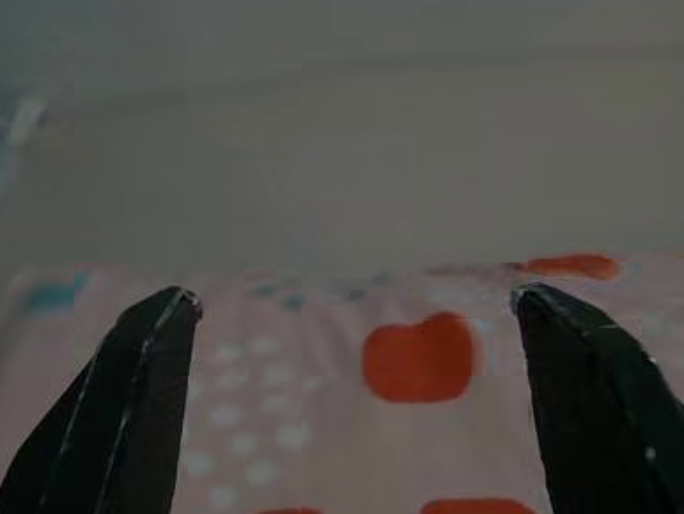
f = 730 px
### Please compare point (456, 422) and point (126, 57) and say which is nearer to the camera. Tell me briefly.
Between point (456, 422) and point (126, 57), the one that comes first in depth is point (456, 422).

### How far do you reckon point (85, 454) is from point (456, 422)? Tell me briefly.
The distance from point (85, 454) to point (456, 422) is 28.0 centimeters.

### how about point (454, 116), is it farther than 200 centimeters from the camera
No.

